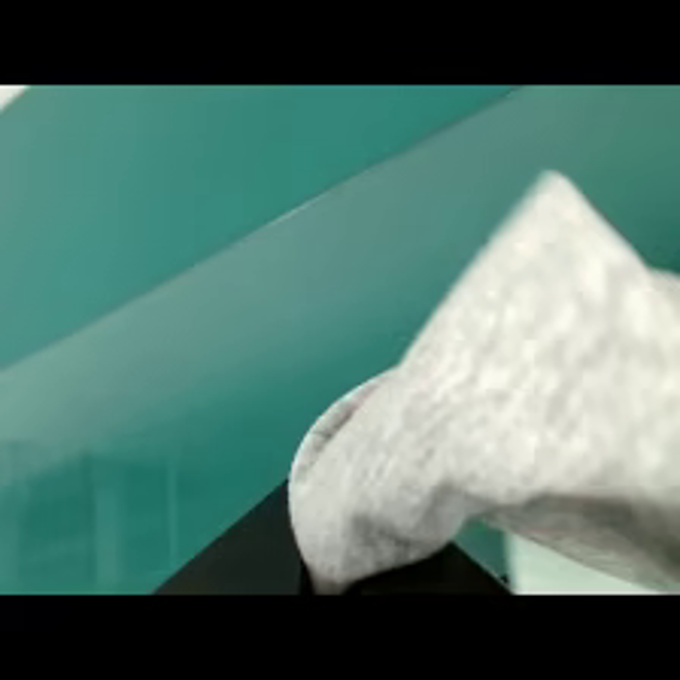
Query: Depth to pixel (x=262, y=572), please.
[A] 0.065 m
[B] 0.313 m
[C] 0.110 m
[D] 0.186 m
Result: C
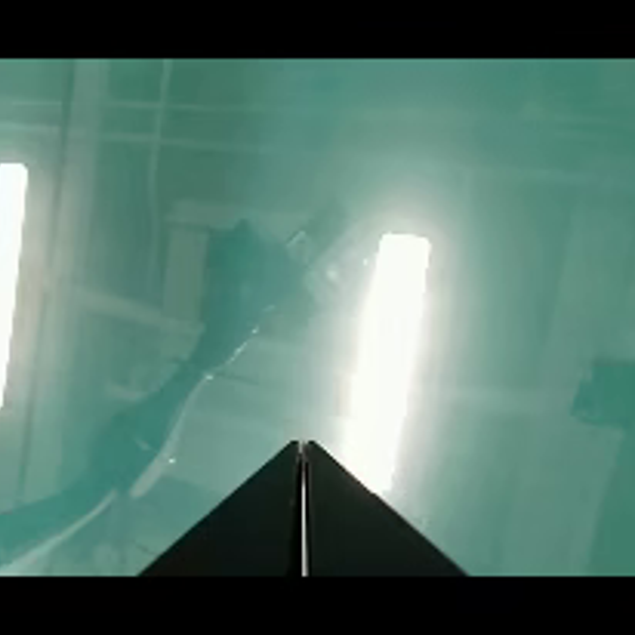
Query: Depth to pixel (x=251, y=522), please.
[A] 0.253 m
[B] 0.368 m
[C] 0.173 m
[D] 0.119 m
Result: D
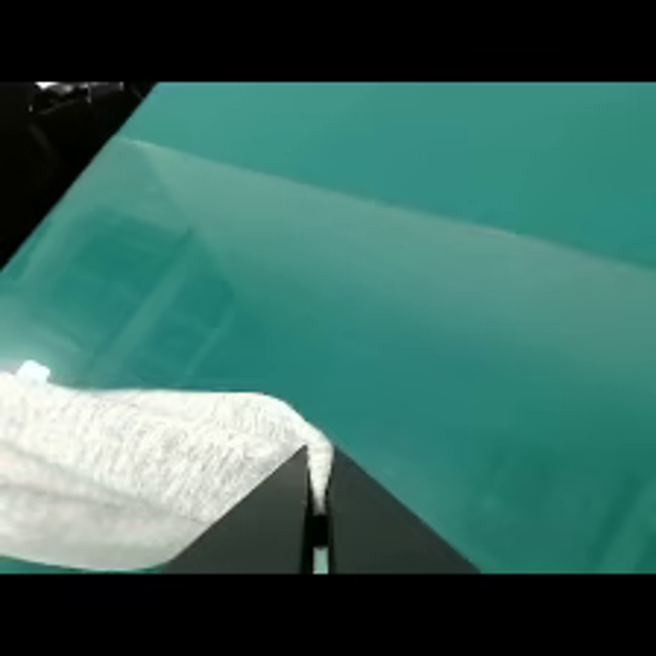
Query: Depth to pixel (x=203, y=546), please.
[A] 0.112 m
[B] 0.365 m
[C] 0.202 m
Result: A
